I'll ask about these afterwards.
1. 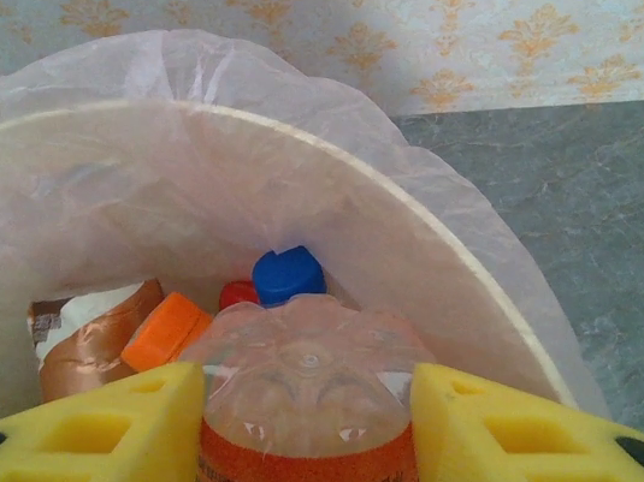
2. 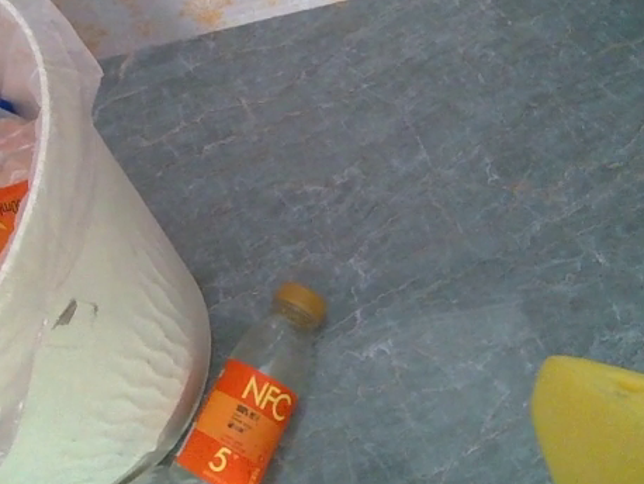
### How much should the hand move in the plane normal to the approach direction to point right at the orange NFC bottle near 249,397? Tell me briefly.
That's 0.7 cm left and 22.4 cm down.

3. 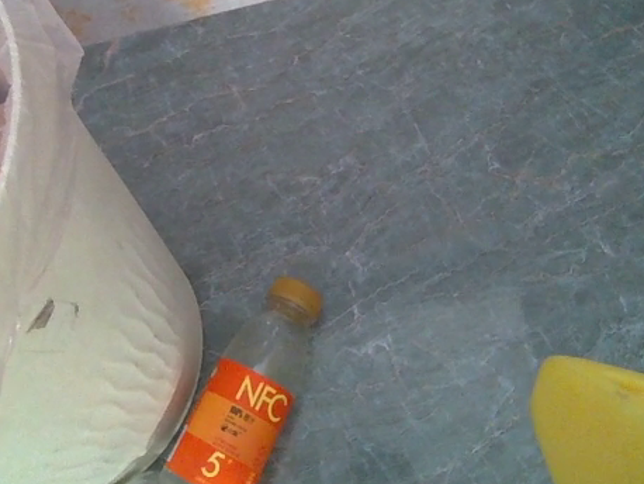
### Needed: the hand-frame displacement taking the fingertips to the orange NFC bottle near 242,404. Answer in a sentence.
The orange NFC bottle near 242,404 is 1.1 cm left, 21.2 cm down and 18.1 cm forward.

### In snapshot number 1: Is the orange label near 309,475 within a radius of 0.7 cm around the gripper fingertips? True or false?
False

